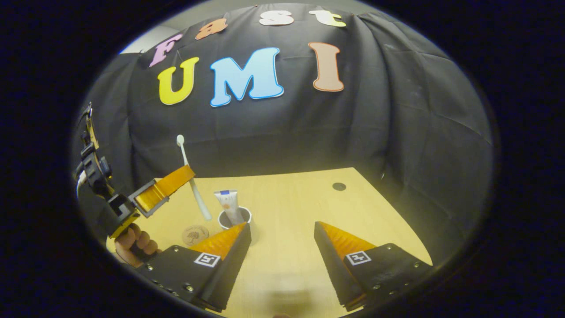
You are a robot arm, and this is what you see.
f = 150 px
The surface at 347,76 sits 19.3 inches from the camera.
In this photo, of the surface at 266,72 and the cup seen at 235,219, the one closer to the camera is the cup seen at 235,219.
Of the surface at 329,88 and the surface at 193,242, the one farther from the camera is the surface at 329,88.
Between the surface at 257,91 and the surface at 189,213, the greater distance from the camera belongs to the surface at 257,91.
